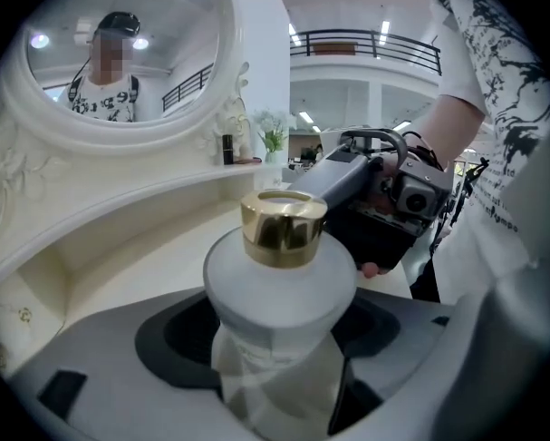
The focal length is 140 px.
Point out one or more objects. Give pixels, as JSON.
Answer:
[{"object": "gold cap", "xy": [283, 224]}, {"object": "small frosted white bottle", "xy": [281, 295]}]

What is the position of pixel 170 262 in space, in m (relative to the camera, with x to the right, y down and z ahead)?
(-0.132, 0.054, 0.146)

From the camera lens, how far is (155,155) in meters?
0.183

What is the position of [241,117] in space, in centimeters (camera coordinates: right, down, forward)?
(-9.9, -30.5, 34.3)

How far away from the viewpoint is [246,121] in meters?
0.361

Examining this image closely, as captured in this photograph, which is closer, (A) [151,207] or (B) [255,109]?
(A) [151,207]

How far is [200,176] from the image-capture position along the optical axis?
0.174 m

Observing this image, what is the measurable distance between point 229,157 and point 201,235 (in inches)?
8.22

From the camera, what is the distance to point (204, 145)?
0.899 ft

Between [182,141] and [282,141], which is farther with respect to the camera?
[282,141]

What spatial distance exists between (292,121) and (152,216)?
1.549 feet

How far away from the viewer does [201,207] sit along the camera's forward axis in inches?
11.90

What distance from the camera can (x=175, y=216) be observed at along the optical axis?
0.814 ft

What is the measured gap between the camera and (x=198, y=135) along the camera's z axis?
249 millimetres

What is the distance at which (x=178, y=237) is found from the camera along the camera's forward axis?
194 millimetres

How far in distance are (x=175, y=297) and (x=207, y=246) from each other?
10.9 centimetres

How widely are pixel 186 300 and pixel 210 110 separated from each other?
0.356 metres

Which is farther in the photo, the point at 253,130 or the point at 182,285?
the point at 253,130
